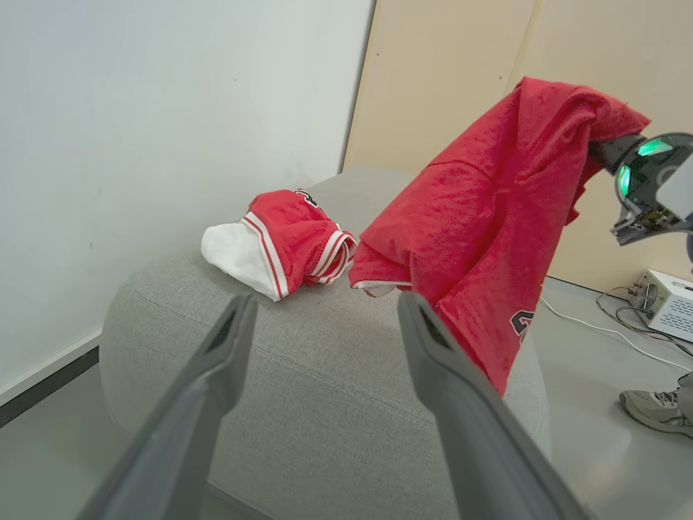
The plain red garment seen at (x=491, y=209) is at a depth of twenty-four centimetres.
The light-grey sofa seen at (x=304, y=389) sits thirty-four centimetres from the camera.
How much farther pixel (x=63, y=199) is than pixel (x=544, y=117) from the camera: twenty-nine centimetres.
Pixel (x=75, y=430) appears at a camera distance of fifty-three centimetres.
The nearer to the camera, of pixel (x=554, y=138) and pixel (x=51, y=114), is pixel (x=554, y=138).
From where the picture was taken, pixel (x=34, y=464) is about forty-seven centimetres away.
